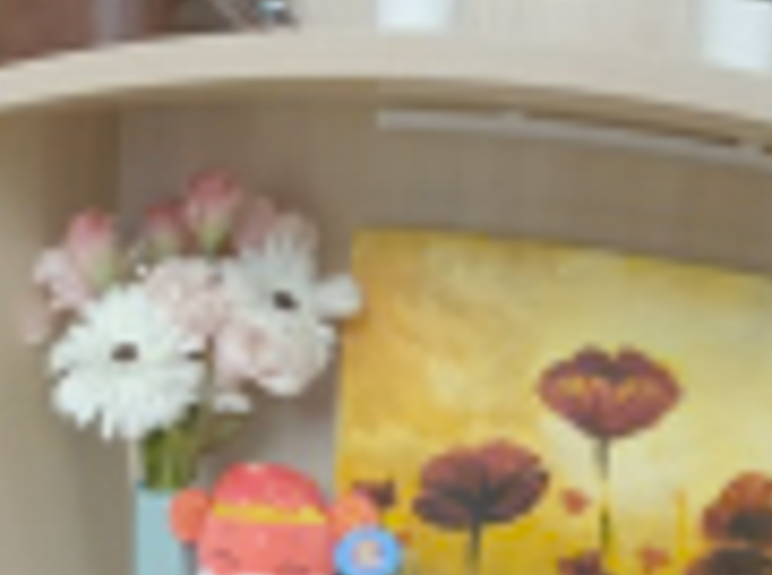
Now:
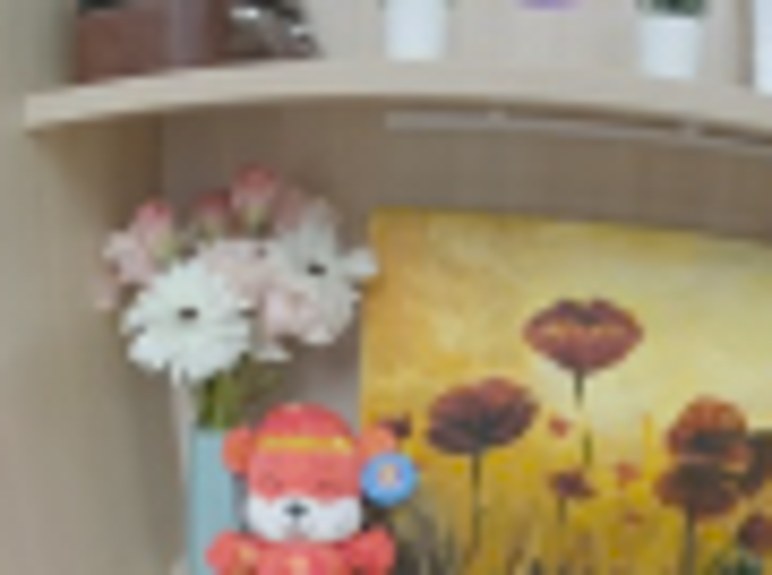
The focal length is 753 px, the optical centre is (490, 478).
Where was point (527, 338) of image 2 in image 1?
[541, 394]
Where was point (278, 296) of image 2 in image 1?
[233, 333]
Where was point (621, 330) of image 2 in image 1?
[656, 388]
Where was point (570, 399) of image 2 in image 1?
[589, 469]
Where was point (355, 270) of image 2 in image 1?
[332, 303]
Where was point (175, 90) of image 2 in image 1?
[105, 70]
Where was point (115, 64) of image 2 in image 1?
[32, 38]
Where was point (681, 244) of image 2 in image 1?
[733, 286]
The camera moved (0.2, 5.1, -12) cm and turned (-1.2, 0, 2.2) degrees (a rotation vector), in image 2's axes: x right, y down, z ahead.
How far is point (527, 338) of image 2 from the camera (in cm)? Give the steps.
Match in image 1: (541, 394)
Lens distortion: small
With the camera's turn undone = (541, 394) rotated by (1.2, 0, -2.2) degrees = (538, 376)
Shift in y = 376 - 338 = 38 px
Pixels from centre = 376 - 478 = -102 px
Depth = (focal length * move down - pixels from centre * move ahead) / shift = (753 * 5.1 - (-102) * (-12)) / 38 = (3840.3 - 1224) / 38 = 2616.3 / 38 = 68.9 cm
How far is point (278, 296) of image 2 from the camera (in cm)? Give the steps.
Match in image 1: (233, 333)
Lens distortion: too large to triangulate
Depth by eye ~ 59.7 cm
